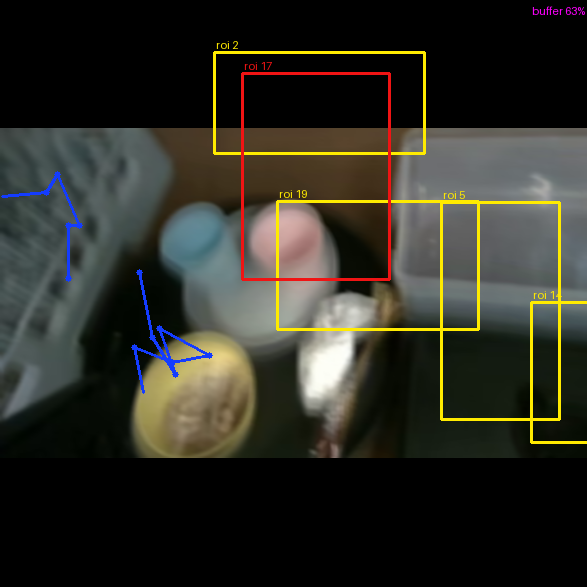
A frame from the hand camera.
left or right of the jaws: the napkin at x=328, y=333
Right.
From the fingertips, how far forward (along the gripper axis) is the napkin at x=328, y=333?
26.2 centimetres.
